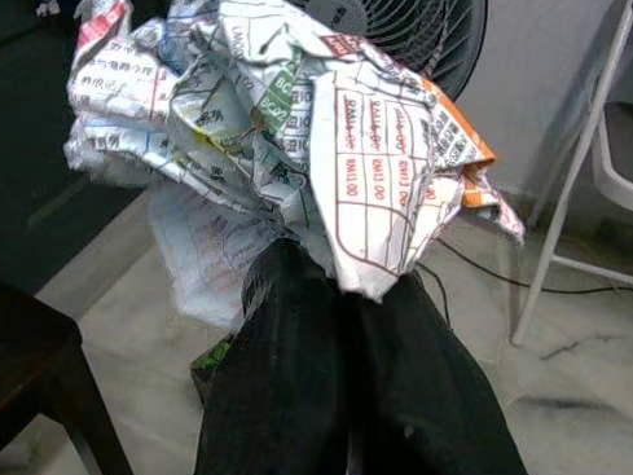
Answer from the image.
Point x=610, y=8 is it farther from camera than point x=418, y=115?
Yep
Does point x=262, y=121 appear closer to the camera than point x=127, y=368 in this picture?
Yep
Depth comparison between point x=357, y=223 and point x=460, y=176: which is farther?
Point x=460, y=176
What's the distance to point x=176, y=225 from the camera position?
0.117 metres
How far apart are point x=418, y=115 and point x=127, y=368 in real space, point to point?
0.956 metres
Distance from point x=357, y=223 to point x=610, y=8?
1.143 metres
